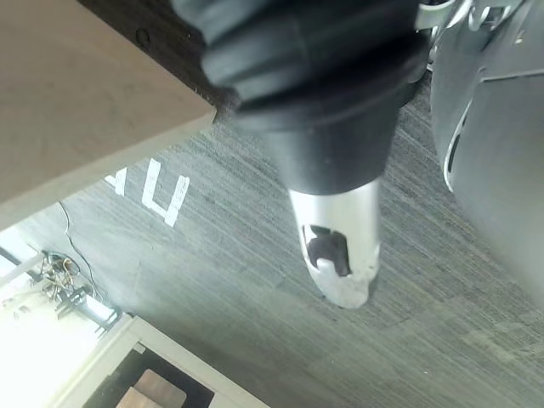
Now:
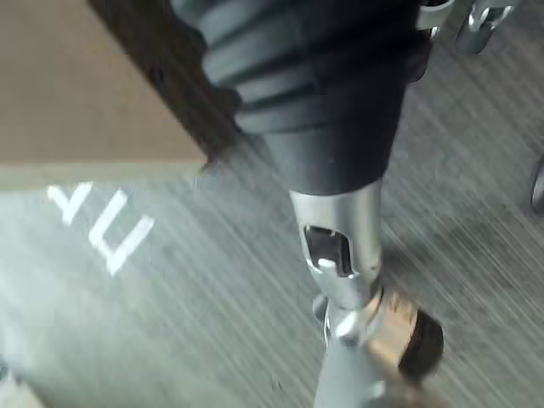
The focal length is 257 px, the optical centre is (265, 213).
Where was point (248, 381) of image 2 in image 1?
[301, 284]
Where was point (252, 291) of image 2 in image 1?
[287, 217]
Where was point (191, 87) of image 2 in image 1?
[178, 37]
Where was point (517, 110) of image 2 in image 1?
out of view
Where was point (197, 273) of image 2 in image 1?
[238, 212]
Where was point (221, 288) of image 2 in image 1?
[261, 220]
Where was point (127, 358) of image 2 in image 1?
[205, 284]
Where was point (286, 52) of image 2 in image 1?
on the gripper
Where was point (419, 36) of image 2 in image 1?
on the gripper
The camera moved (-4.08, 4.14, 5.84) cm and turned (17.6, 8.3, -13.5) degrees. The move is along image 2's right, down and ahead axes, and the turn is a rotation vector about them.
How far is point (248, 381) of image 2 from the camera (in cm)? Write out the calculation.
Same point in image 1: (301, 284)
Lens distortion: small
Corrected for the turn = (301, 284) rotated by (-17.6, -8.3, 13.5) degrees = (236, 382)
Shift in x = 236 - 248 = -12 px
Pixels from centre = 236 - 265 = -29 px
Depth = (focal length · move right - pixels from centre · move ahead) / shift = (257 · (-4.08) - (-29) · 5.84) / (-12) = (-1048.56 - (-169.36)) / (-12) = -879.2 / (-12) = 73.3 cm
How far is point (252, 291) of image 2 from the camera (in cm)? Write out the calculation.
Same point in image 1: (287, 217)
Lens distortion: small
Corrected for the turn = (287, 217) rotated by (-17.6, -8.3, 13.5) degrees = (239, 299)
Shift in x = 239 - 252 = -13 px
Pixels from centre = 239 - 265 = -26 px
Depth = (focal length · move right - pixels from centre · move ahead) / shift = (257 · (-4.08) - (-26) · 5.84) / (-13) = (-1048.56 - (-151.84)) / (-13) = -896.72 / (-13) = 69.0 cm
